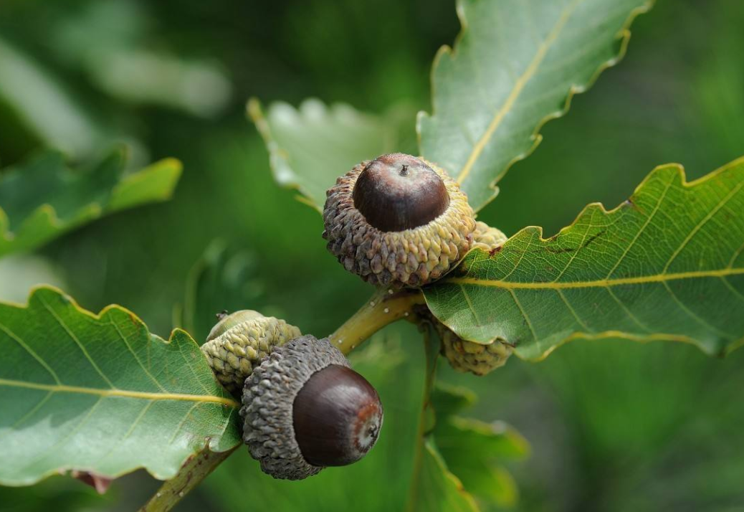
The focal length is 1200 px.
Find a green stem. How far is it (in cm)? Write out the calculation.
Position in the image: (375, 316)
Edges: (332, 343), (419, 290)
Size in the image = √((419 − 332)² + (343 − 290)²) = 102 px
Real size ≈ 1.4 cm
Distance from the camera = focal length × real size / size in the image = 1200 × 1.4 / 102 = 16.5 cm
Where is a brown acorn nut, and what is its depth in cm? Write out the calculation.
Position in the image: (397, 220)
Edges: (323, 213), (473, 229)
Size in the image = √((473 − 323)² + (229 − 213)²) = 151 px
Real size ≈ 2.1 cm
Distance from the camera = focal length × real size / size in the image = 1200 × 2.1 / 151 = 16.7 cm
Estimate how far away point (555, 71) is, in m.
0.20
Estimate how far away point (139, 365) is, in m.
0.16
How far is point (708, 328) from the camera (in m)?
0.15
